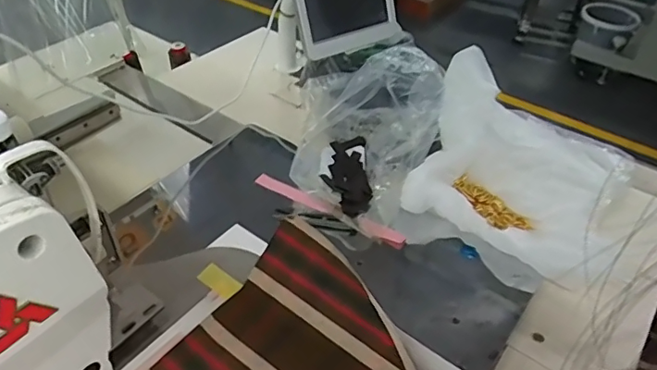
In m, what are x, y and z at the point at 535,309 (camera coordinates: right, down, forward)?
(0.224, 0.135, 0.560)

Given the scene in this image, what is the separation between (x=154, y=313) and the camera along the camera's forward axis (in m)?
0.506

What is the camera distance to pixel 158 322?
0.515m

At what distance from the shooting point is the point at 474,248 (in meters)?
0.623

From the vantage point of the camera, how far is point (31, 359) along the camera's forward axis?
1.022ft

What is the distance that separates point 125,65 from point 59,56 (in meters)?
0.214

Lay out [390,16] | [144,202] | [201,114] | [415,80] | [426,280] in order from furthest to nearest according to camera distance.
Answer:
[144,202] → [201,114] → [390,16] → [415,80] → [426,280]

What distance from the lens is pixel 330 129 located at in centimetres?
72.6

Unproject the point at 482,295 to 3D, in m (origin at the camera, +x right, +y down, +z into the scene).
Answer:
(0.167, 0.120, 0.560)

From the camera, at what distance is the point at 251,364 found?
1.590 feet

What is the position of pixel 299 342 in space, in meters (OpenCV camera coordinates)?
(-0.029, 0.156, 0.512)

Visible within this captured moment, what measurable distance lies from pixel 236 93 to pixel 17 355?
0.599m

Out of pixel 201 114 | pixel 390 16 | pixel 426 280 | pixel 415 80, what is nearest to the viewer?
pixel 426 280

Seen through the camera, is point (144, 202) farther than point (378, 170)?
Yes

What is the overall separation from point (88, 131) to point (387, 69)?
40.4 cm

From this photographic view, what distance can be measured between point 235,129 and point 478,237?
391 millimetres

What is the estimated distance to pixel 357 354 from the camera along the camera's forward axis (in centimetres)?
49.2

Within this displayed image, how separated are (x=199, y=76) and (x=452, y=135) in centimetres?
51.6

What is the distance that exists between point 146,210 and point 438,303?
107.8cm

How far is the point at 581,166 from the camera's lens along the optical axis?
67.2 centimetres

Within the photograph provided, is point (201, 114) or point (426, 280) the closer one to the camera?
point (426, 280)

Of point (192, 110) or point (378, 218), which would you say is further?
point (192, 110)

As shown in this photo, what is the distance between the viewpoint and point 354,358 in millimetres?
491
